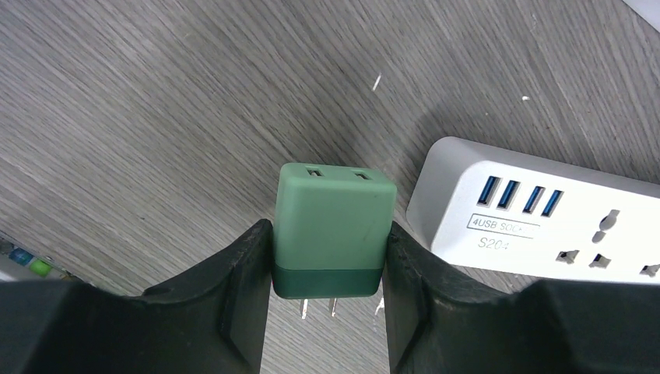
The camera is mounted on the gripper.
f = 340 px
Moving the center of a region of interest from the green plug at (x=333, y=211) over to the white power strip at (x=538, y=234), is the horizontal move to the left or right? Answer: right
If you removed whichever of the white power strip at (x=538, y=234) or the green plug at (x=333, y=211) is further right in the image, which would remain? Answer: the green plug
